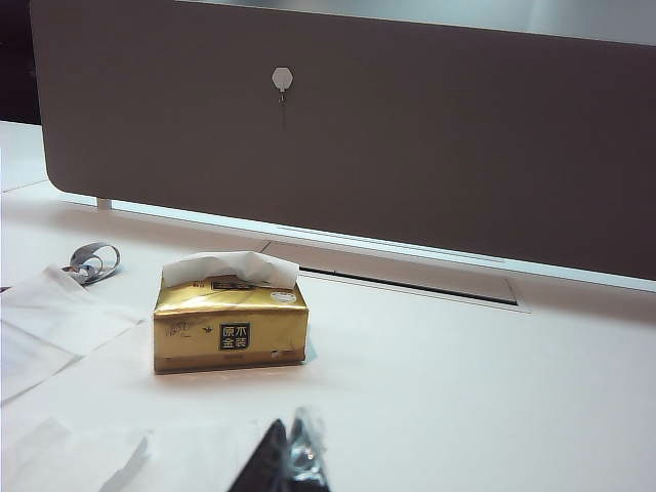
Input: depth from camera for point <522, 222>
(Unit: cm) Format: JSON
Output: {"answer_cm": 70.6}
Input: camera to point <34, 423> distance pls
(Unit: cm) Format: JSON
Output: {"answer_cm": 33.9}
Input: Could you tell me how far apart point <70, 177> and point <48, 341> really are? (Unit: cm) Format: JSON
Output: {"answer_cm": 46.5}
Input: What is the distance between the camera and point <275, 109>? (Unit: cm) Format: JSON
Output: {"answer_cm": 70.8}
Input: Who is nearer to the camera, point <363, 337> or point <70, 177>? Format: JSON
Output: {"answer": "point <363, 337>"}
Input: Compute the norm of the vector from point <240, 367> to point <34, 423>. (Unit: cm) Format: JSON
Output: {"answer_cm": 16.0}
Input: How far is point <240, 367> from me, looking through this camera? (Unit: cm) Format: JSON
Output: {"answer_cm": 42.9}
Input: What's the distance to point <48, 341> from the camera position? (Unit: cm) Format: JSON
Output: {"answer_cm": 43.3}
